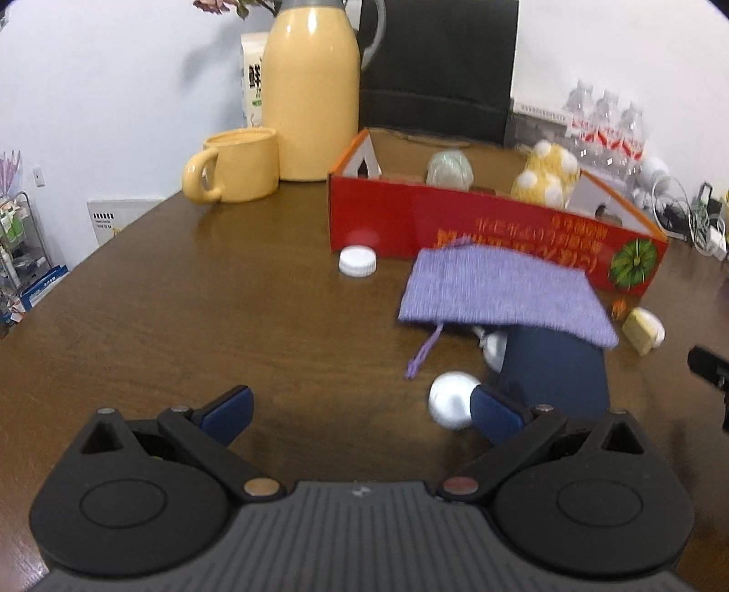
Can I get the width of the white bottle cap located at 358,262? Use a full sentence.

The real width of the white bottle cap located at 358,262 is roughly 0.029 meters.

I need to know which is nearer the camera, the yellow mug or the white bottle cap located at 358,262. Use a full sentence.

Comparing the yellow mug with the white bottle cap located at 358,262, the nearer to the camera is the white bottle cap.

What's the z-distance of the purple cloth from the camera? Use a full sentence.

In this image, the depth of the purple cloth is roughly 0.210 meters.

